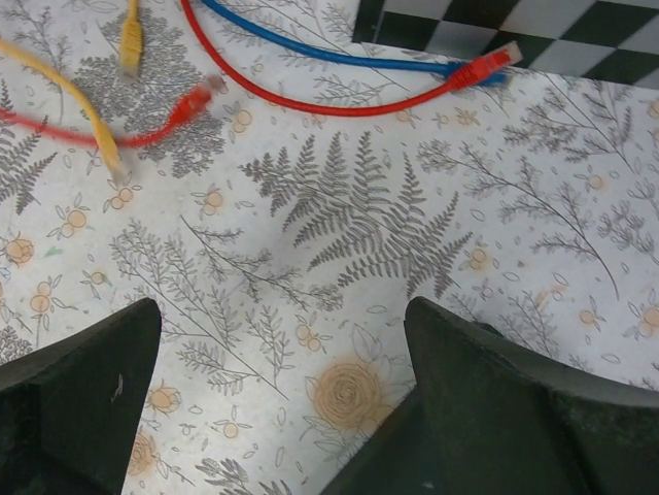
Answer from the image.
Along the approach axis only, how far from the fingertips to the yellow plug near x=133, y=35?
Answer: 23.1 cm forward.
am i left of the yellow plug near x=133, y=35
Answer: No.
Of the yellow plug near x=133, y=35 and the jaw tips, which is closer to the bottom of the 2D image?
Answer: The jaw tips are nearer the bottom of the 2D image than the yellow plug near x=133, y=35.
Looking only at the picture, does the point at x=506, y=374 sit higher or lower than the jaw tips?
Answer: In the picture, the point at x=506, y=374 appears lower than the jaw tips.
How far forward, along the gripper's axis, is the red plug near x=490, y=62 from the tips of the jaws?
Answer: About 18.9 cm, forward only.
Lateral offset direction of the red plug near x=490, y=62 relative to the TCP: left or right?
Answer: Right, no doubt.
